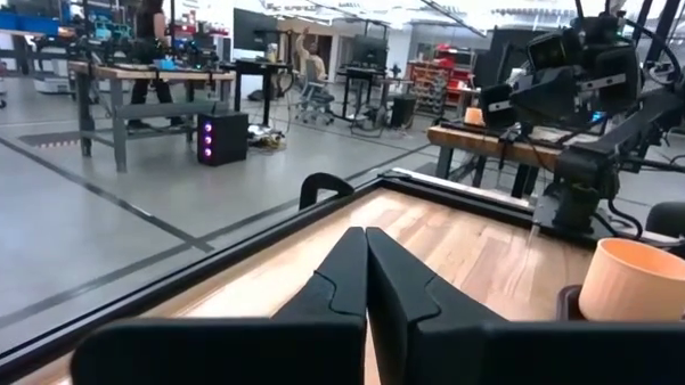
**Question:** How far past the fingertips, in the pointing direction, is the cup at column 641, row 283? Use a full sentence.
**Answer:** To be level with the cup at column 641, row 283, the gripper must still advance 0.209 metres.

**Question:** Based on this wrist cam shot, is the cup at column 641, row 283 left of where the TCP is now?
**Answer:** No

